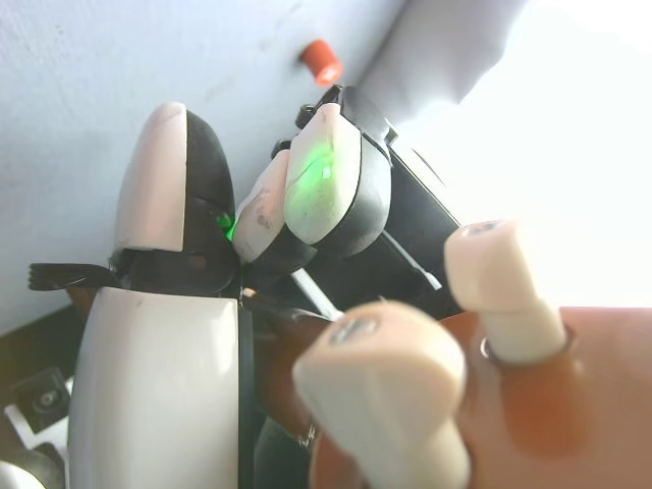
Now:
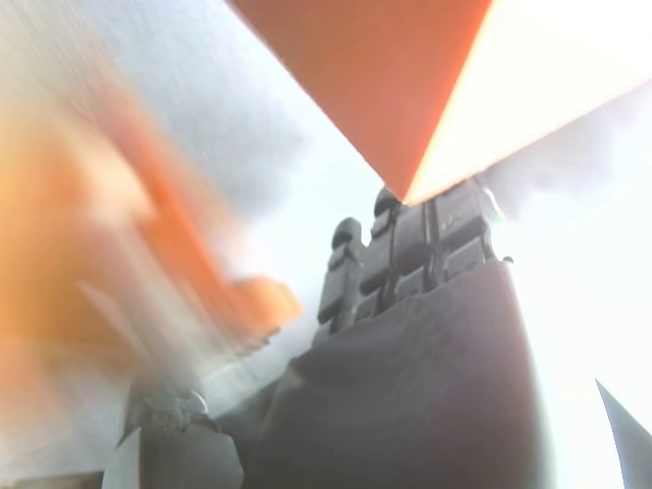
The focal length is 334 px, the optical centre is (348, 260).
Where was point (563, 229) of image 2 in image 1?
[445, 117]
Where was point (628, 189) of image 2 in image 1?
[504, 71]
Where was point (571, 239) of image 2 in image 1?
[450, 129]
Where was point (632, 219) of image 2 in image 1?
[503, 108]
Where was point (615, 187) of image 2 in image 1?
[494, 68]
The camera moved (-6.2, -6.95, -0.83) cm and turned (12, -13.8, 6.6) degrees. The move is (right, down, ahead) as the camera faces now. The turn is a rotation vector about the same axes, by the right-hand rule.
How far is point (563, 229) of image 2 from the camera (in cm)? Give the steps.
Match in image 1: (445, 117)
Lens distortion: small
Corrected for the turn = (445, 117) rotated by (-12, 13.8, -6.6) degrees = (516, 170)
Parallax in y = 170 − 229 = -59 px
Pixels from centre = 170 − 260 = -90 px
Depth = (focal length × move down − pixels from centre × move ahead) / parallax = (334 × (-6.95) − (-90) × (-0.83)) / (-59) = (-2321.3 − 74.7) / (-59) = -2396 / (-59) = 40.6 cm
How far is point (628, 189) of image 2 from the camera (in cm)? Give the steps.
Match in image 1: (504, 71)
Lens distortion: small
Corrected for the turn = (504, 71) rotated by (-12, 13.8, -6.6) degrees = (572, 114)
Parallax in y = 114 − 189 = -75 px
Pixels from centre = 114 − 260 = -146 px
Depth = (focal length × move down − pixels from centre × move ahead) / parallax = (334 × (-6.95) − (-146) × (-0.83)) / (-75) = (-2321.3 − 121.18) / (-75) = -2442.48 / (-75) = 32.6 cm
